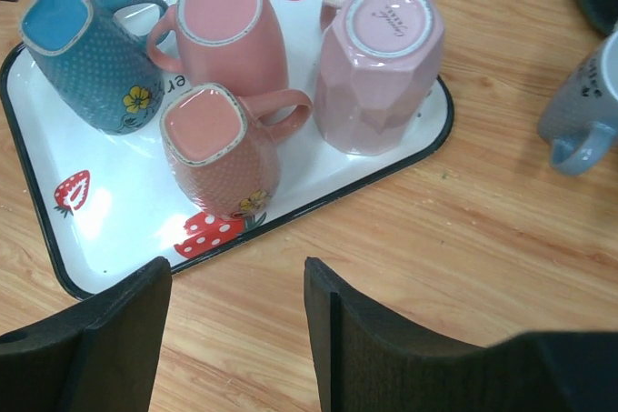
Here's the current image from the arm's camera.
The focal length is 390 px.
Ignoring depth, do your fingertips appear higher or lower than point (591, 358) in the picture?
higher

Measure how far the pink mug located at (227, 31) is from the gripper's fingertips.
16.6cm

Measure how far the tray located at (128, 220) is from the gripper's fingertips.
21.7cm

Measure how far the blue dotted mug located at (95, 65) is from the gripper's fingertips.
20.9cm

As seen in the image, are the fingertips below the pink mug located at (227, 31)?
yes

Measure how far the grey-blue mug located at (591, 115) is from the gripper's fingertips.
25.5cm

